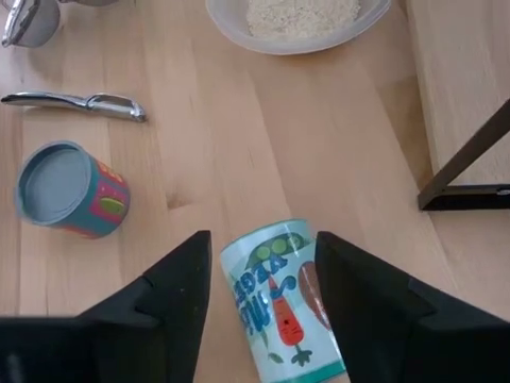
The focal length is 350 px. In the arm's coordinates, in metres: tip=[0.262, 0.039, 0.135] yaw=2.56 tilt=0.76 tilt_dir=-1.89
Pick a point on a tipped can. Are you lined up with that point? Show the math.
Tipped can: pixel (282, 300)
Going straight down, the gripper lands at: (292, 281)
Gap right in the picture ~ -0.006 m
Gap up in the picture ~ -0.010 m
Picture right, in the arm's axes = (cos(yaw), sin(yaw)) = (cos(2.56), sin(2.56)) = (-0.836, 0.549)
Picture up, in the arm's axes = (-sin(yaw), cos(yaw)) = (-0.549, -0.836)
Move = gap right * picture right + gap up * picture up = -0.006 * (-0.836, 0.549) + (-0.010) * (-0.549, -0.836) = (0.011, 0.005) m
Goal = tip + move = (0.262, 0.039) + (0.011, 0.005) = (0.273, 0.044) m
Distance to move = sqrt(0.011**2 + 0.005**2) = 0.012 m
Lined up (within 0.02 m)? 0.012 < 0.02, so yes
